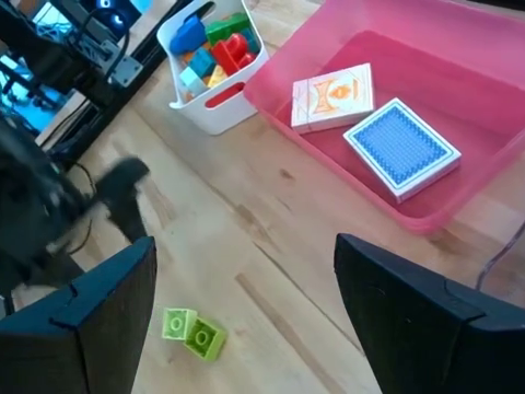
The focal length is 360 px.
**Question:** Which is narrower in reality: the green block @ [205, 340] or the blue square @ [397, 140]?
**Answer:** The green block.

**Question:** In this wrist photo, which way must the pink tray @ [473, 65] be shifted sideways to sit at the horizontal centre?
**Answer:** Left.

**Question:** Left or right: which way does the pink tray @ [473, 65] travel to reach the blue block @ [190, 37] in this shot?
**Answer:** Left.

